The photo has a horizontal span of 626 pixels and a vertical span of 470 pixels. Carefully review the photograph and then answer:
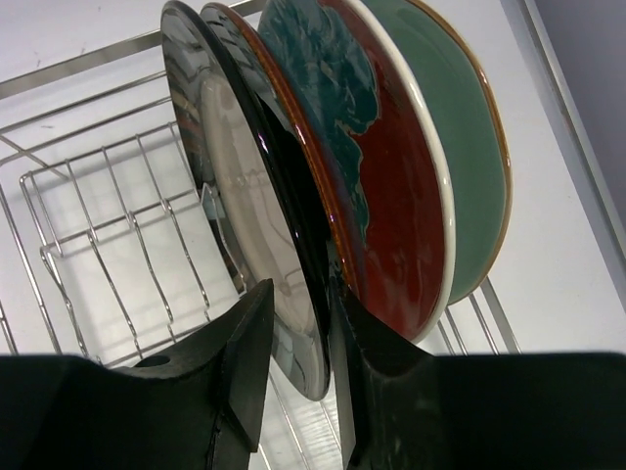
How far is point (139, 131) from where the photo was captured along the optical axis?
0.351 m

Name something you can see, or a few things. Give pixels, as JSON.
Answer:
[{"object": "red-and-teal glazed plate", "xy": [381, 195]}]

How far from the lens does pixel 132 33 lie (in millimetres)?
366

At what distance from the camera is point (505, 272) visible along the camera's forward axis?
1.181ft

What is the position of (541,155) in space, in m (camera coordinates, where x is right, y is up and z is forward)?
(0.223, 0.081, 0.377)

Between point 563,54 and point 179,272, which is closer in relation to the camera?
point 179,272

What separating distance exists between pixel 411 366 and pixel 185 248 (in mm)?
299

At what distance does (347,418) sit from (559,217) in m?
0.368

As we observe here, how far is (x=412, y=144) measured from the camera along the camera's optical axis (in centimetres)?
15.2

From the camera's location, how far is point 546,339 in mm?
356

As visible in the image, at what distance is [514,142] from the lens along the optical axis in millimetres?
376

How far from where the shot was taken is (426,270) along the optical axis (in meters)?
0.168

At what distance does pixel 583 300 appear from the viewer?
14.27 inches

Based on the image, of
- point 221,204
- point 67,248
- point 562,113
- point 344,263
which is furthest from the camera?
point 562,113

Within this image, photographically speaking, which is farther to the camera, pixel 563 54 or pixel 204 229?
pixel 563 54

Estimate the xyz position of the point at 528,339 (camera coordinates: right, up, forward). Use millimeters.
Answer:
(198, -94, 355)

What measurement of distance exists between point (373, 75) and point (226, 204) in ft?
0.466

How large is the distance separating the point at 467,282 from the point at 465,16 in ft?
1.085
